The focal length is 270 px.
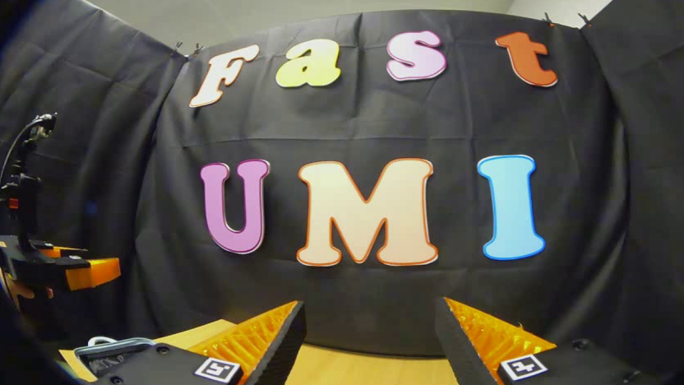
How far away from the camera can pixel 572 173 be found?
53.6 centimetres

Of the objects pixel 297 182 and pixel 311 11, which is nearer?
pixel 297 182

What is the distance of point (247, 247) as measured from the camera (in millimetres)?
730

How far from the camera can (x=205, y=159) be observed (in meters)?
0.833

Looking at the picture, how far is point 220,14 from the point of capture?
1882mm

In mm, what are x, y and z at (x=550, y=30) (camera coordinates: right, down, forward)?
(815, -759, 607)

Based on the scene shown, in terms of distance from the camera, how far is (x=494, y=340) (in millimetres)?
88

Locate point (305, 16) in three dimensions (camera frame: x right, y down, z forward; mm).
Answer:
(-433, -1972, 2057)

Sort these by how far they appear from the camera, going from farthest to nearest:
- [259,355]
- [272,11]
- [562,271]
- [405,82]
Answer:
1. [272,11]
2. [405,82]
3. [562,271]
4. [259,355]

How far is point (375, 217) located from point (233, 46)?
108.7 centimetres

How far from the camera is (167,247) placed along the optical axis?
83.4 centimetres

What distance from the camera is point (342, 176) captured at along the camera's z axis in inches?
27.92

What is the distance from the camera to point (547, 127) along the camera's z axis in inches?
22.98

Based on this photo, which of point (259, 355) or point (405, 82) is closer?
point (259, 355)

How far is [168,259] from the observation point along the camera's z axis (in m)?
0.828

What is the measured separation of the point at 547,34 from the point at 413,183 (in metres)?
0.915

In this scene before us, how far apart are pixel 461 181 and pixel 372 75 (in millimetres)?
477

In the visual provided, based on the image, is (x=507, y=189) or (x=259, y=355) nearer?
(x=259, y=355)

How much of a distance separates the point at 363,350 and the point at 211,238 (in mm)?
610

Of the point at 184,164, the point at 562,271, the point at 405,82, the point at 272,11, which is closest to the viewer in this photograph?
the point at 562,271

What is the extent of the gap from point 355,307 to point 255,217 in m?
0.398

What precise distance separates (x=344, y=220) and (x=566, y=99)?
2.732ft

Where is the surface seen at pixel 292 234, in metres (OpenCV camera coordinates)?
(-0.139, 0.132, 0.710)
